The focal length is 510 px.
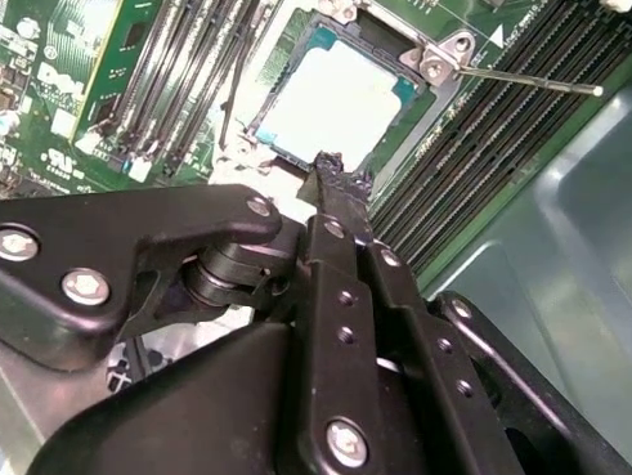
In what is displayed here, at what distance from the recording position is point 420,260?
249 millimetres

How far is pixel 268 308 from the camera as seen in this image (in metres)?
0.12

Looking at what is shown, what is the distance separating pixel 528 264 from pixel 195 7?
0.533ft

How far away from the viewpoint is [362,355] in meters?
0.08

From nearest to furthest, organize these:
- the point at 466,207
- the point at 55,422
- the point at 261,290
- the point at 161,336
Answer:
the point at 55,422
the point at 261,290
the point at 466,207
the point at 161,336

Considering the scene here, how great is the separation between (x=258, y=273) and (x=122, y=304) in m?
0.04

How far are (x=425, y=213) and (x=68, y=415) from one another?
19.3cm

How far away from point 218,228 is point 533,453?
0.07 m

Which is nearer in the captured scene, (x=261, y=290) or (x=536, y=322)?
(x=261, y=290)

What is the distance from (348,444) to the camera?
2.47 inches

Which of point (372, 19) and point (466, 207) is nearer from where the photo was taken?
point (372, 19)

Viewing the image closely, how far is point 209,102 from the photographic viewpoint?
208 millimetres

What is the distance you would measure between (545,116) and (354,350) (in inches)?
6.58

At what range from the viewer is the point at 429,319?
0.337 ft

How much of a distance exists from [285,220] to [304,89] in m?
0.09

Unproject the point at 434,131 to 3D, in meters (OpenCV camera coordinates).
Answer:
(0.049, -0.044, 0.214)

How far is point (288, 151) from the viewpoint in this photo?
8.45 inches

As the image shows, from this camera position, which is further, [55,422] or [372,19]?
[372,19]

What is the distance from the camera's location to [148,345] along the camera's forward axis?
1.029 ft

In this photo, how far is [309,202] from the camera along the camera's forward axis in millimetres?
152

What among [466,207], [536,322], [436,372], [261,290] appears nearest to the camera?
[436,372]

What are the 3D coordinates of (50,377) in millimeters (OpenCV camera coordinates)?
(-36, 19, 67)

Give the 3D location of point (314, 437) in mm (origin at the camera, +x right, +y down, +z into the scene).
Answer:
(0, 24, 61)
